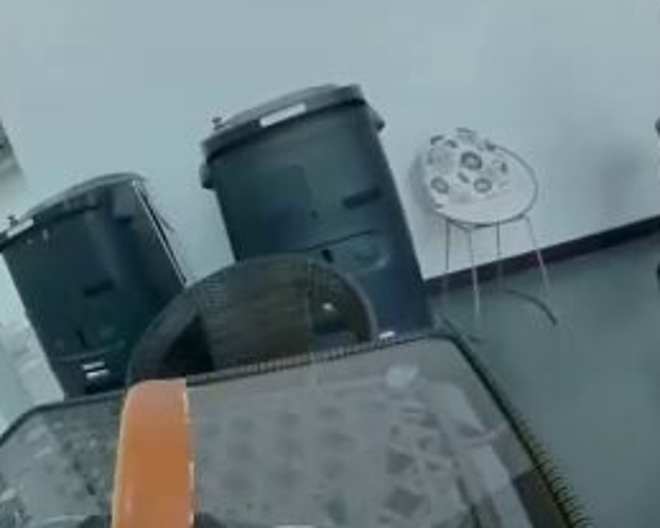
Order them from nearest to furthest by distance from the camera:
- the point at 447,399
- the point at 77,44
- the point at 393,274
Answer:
the point at 447,399, the point at 393,274, the point at 77,44

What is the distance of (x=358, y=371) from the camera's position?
42.5 cm

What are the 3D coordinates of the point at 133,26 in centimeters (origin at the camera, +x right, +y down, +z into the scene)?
(-83.4, -121.7, 162.5)

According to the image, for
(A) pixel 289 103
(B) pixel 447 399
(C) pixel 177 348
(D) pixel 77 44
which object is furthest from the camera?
(D) pixel 77 44

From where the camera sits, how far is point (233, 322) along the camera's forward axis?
90.4 centimetres

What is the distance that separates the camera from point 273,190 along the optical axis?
3.835ft

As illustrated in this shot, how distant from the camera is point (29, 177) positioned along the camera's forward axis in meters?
1.68

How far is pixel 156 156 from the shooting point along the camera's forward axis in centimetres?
177.7

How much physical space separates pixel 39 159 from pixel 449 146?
81.40 inches

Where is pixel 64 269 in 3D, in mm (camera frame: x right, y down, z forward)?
(-857, -8, 1071)

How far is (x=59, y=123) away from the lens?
5.426 feet

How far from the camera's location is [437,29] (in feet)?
6.08

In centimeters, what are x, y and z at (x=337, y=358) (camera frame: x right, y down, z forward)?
(1.2, 10.6, 45.2)

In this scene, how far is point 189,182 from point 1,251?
985 mm

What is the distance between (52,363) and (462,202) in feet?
6.20

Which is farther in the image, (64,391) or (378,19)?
(378,19)

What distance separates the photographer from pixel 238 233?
4.046ft

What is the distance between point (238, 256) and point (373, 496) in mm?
1065

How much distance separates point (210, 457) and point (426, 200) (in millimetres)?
1831

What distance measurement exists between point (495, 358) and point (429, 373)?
4.247 ft

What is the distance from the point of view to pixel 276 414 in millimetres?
380

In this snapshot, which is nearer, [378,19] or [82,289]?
[82,289]

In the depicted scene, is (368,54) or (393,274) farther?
(368,54)
